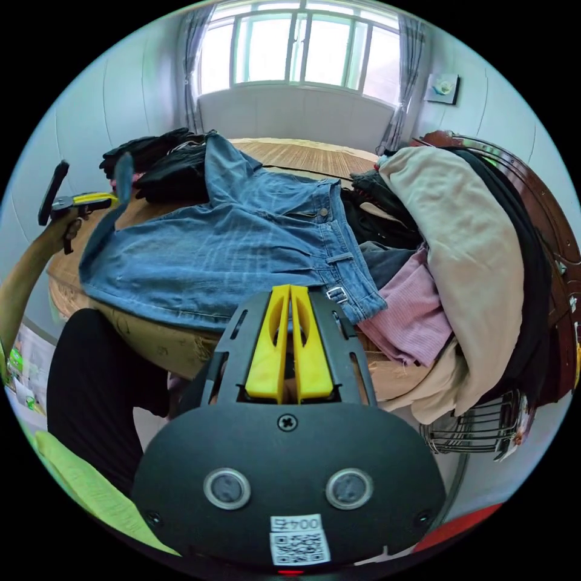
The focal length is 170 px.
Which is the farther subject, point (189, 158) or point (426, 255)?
point (189, 158)

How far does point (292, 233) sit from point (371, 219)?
29.9cm

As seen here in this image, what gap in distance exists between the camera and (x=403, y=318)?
291 mm

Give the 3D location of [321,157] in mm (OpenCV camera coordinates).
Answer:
(199, -959, 928)

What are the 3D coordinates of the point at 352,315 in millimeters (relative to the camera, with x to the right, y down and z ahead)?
(105, 33, 283)

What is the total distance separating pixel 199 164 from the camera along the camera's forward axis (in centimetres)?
46.3

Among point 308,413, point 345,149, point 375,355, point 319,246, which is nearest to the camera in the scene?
point 308,413

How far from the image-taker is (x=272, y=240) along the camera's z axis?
38.9 cm

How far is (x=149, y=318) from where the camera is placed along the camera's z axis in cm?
28.3

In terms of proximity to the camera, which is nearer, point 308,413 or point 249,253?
point 308,413

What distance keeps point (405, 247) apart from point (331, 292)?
319 millimetres

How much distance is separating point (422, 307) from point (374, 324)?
0.12 metres

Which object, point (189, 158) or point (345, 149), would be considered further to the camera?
point (345, 149)

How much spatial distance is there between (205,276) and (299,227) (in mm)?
279

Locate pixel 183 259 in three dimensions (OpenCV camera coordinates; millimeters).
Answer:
(-266, -90, 363)

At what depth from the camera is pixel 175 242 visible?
0.40m

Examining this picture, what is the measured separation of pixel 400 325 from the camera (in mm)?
289

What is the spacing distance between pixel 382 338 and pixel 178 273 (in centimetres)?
43.8

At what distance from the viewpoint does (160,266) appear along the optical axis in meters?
0.34

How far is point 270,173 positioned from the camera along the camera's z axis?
0.63m

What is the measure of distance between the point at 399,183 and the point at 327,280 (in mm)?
465

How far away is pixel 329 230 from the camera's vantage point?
427 millimetres

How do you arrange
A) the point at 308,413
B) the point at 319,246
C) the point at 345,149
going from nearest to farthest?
the point at 308,413 < the point at 319,246 < the point at 345,149
